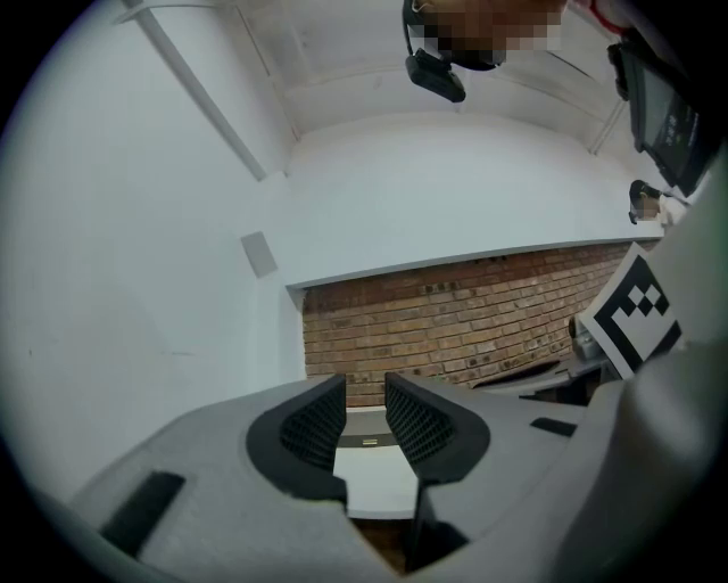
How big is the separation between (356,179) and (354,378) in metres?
1.196

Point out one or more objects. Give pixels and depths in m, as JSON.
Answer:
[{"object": "box", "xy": [364, 424], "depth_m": 0.487}]

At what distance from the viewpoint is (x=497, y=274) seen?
836 millimetres

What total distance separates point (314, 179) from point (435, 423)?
139.3 cm

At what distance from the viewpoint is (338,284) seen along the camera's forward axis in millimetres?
994

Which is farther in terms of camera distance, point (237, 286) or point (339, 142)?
point (339, 142)

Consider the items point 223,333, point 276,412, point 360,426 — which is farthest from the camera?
point 223,333

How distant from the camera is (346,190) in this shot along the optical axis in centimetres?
99.0

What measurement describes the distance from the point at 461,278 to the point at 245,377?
3.909 ft

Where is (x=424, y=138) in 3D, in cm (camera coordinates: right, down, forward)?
(49.2, -122.4, 106.8)

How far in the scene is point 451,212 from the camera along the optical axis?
32.51 inches

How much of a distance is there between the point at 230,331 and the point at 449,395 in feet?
2.745

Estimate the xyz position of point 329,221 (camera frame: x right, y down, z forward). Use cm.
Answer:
(-19.8, -39.6, 93.7)

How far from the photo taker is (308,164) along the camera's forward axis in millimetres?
1172

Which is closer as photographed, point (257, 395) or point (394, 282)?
point (257, 395)

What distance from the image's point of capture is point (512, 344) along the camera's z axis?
28.13 inches

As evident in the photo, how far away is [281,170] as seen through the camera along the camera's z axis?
1107 millimetres

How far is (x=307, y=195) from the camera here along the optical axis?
3.412ft
